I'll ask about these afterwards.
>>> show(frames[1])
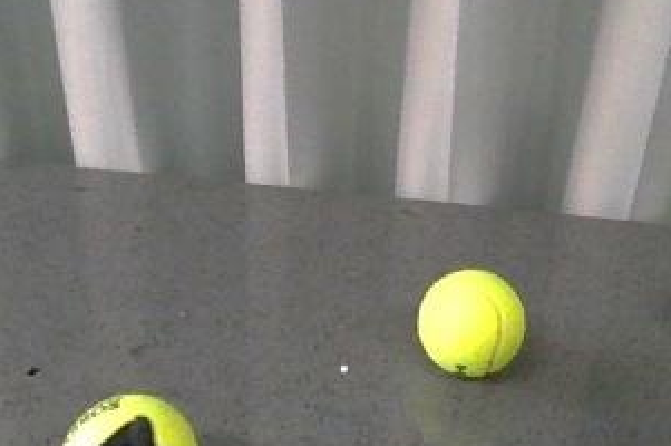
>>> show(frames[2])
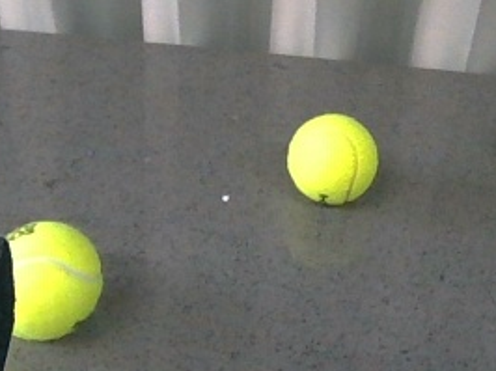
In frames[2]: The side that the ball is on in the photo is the right.
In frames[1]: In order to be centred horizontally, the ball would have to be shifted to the left.
